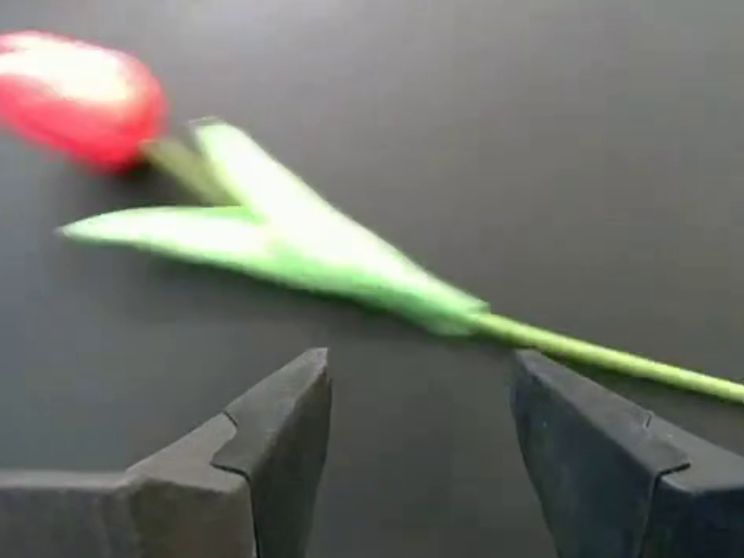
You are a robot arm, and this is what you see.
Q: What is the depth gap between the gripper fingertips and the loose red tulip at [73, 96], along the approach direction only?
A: 1.8 inches
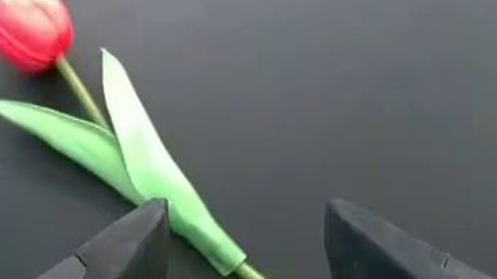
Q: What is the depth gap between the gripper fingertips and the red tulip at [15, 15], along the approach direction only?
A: 3.0 inches
